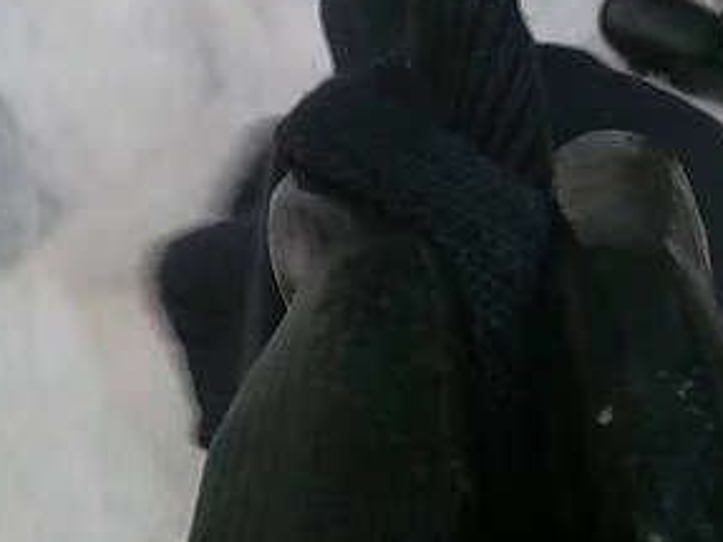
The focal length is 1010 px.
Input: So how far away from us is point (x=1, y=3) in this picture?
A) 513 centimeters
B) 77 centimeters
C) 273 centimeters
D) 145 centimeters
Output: B) 77 centimeters
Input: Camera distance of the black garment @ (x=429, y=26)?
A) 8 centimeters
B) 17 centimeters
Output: A) 8 centimeters
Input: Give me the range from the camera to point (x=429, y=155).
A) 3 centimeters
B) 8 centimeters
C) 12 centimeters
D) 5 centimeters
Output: B) 8 centimeters
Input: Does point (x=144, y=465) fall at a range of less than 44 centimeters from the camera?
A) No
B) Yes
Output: A) No
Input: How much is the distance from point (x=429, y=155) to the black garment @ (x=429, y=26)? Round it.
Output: 1 centimeter
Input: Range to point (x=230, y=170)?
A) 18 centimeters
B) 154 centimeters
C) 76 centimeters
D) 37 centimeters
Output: C) 76 centimeters
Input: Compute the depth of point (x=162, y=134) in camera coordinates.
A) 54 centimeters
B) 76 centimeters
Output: B) 76 centimeters
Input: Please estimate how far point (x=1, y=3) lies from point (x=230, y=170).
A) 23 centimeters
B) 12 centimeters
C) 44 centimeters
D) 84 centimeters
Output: A) 23 centimeters
